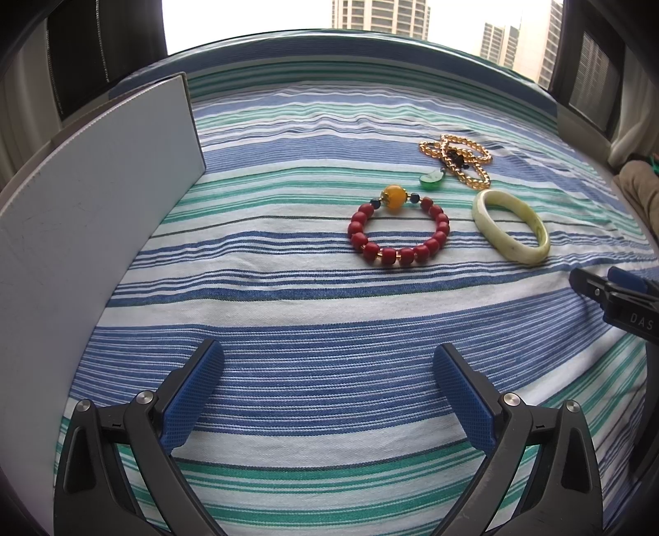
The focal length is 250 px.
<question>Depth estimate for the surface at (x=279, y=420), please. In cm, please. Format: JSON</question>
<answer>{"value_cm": 9.1}</answer>
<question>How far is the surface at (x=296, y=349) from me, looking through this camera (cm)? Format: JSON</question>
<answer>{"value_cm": 11.1}</answer>
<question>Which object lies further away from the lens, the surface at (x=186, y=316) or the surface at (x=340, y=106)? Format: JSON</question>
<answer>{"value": "surface at (x=340, y=106)"}</answer>
